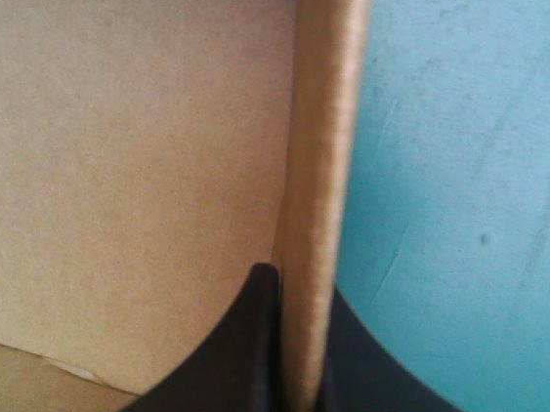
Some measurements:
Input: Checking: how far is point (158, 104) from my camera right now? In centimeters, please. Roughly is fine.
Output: ~21 centimeters.
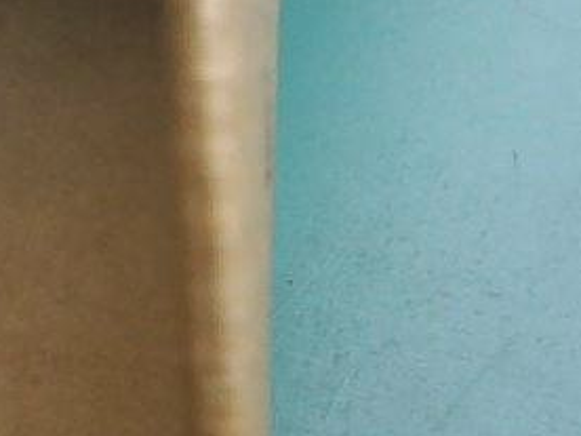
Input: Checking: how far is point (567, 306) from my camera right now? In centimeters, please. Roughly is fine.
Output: ~45 centimeters.
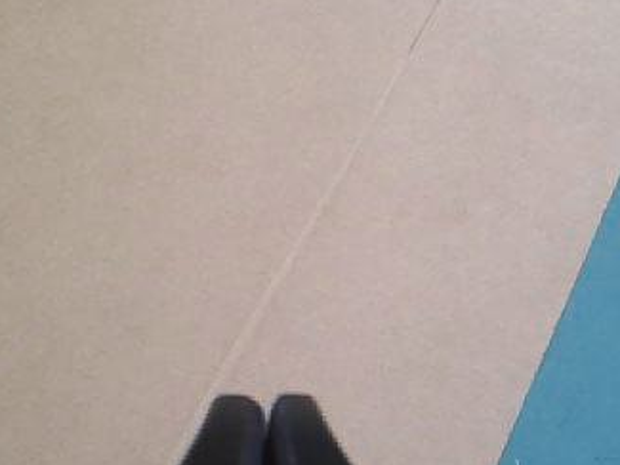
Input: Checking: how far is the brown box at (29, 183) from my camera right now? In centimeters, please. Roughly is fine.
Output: ~36 centimeters.
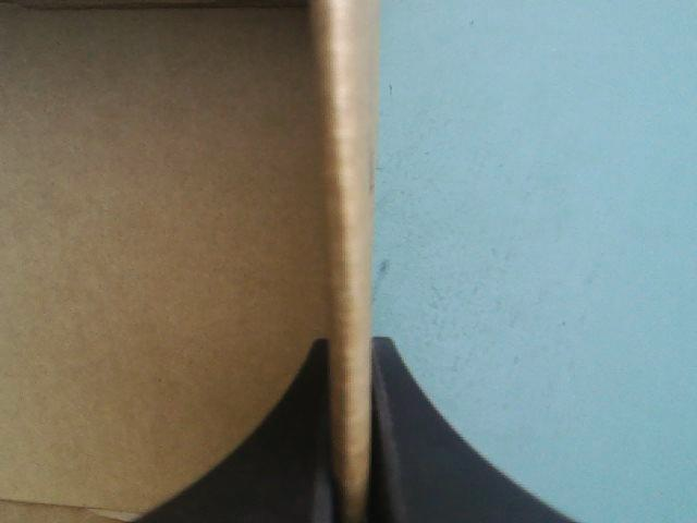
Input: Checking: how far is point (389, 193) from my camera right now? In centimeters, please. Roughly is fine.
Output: ~41 centimeters.
